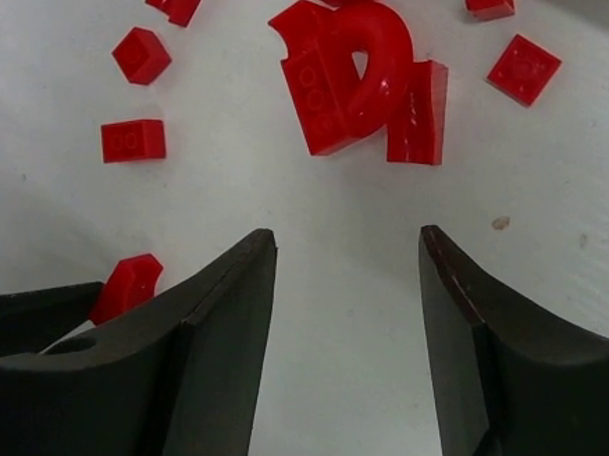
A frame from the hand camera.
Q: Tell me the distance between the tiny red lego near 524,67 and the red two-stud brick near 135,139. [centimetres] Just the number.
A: 15
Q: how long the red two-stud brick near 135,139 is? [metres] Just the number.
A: 0.03
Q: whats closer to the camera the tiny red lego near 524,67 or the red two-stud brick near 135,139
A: tiny red lego
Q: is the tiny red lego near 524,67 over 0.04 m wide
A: No.
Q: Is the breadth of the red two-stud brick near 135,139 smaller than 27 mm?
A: Yes.
